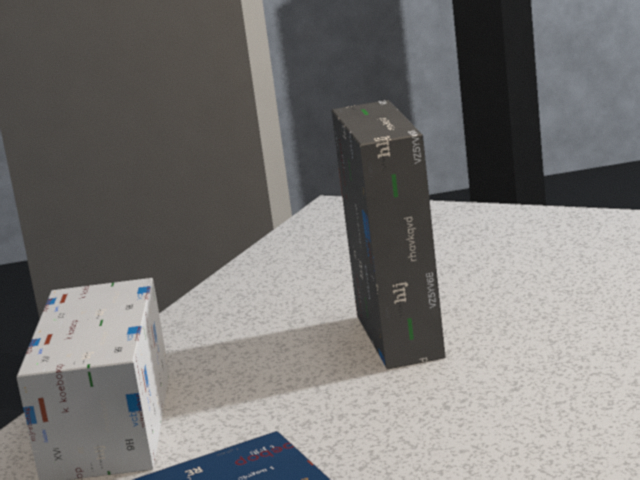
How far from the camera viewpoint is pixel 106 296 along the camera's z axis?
0.938 m

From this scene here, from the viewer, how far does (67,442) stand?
0.851m

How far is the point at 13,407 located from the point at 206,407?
1.830 meters

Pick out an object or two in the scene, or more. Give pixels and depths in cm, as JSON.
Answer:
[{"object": "box", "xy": [95, 381], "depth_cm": 83.8}]

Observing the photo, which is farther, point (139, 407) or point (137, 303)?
point (137, 303)

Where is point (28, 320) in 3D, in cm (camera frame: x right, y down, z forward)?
(-63.1, 17.4, 308.2)

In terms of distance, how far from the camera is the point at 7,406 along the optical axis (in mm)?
2685

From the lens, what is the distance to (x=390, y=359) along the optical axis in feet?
3.107

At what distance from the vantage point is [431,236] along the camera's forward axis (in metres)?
0.924

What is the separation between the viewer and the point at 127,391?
33.08 inches

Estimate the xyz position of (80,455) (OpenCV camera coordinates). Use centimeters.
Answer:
(-14.4, 12.9, 85.4)

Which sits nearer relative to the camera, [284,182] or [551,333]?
[551,333]

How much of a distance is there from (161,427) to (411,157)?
0.771 feet

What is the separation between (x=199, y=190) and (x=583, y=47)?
1.683 m

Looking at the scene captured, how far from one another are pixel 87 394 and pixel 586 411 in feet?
0.982

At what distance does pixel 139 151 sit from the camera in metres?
2.086

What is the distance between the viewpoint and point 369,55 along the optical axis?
3408mm

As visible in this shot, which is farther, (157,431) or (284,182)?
(284,182)
